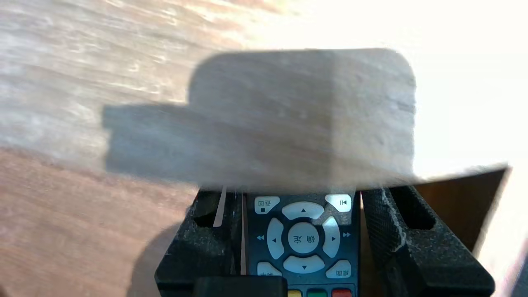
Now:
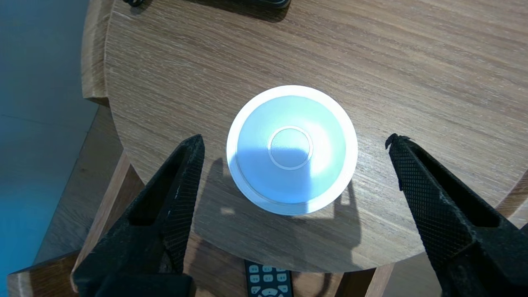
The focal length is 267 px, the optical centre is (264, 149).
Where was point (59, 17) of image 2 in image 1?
out of view
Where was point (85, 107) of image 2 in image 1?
out of view
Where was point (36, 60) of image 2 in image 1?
out of view
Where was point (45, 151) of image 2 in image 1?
out of view
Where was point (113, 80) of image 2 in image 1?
out of view
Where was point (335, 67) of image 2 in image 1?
out of view
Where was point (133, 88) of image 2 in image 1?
out of view
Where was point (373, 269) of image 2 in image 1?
[493, 175]
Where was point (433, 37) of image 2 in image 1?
out of view
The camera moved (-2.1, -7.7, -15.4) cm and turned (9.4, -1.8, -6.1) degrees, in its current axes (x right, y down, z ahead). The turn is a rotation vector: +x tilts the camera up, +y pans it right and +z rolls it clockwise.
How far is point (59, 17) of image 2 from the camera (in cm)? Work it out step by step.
In image 1: out of view, so can't triangulate
Depth by eye ≈ 61.6 cm
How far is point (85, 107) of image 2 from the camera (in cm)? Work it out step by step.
In image 1: out of view, so can't triangulate
Depth by eye ≈ 76.4 cm
